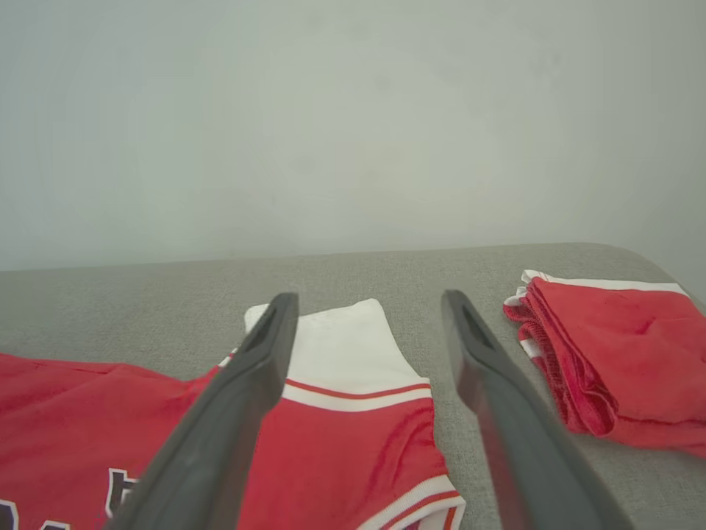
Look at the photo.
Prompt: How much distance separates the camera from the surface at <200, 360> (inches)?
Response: 11.9

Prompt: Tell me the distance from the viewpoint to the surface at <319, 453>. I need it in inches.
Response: 8.5

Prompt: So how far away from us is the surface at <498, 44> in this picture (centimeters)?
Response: 45.0

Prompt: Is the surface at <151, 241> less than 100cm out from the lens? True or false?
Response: true

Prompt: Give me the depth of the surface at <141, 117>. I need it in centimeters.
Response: 52.8

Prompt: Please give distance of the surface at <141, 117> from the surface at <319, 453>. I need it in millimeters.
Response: 518

